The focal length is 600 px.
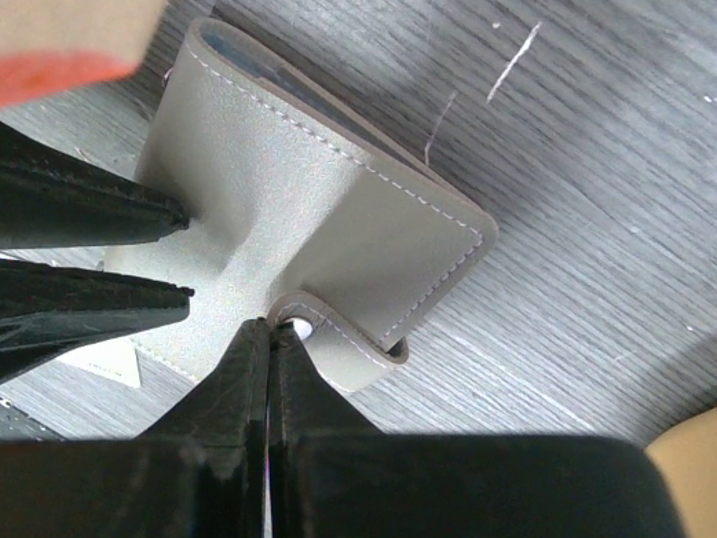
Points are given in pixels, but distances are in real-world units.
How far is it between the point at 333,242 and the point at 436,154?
3.0cm

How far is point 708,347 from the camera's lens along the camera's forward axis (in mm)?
148

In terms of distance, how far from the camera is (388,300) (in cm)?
13.8

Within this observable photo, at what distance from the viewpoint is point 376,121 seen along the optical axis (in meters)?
0.131

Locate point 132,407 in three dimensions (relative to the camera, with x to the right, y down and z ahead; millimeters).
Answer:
(-95, 59, 241)

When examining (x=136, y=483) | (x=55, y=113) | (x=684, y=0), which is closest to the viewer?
(x=136, y=483)

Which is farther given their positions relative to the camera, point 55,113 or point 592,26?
point 55,113

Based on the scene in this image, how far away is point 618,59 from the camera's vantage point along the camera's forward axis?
0.368ft

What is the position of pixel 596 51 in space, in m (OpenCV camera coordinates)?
(0.042, -0.039, 0.112)

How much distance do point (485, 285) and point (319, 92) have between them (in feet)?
0.205

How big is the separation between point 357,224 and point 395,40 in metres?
0.038

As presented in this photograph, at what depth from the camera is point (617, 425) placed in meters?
0.172

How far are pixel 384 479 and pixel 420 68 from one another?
10.3 cm

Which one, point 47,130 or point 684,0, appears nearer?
point 684,0

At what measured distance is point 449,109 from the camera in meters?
0.125

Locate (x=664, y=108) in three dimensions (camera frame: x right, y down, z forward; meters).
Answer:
(0.055, -0.029, 0.116)

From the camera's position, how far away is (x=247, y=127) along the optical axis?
4.73 inches

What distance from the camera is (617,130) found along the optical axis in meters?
0.121

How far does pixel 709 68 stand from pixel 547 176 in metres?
0.033

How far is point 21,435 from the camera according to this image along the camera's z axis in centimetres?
29.3

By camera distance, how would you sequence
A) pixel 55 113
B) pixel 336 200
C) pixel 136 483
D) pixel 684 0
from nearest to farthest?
1. pixel 136 483
2. pixel 684 0
3. pixel 336 200
4. pixel 55 113

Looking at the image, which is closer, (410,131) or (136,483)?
(136,483)

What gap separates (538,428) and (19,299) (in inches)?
5.71
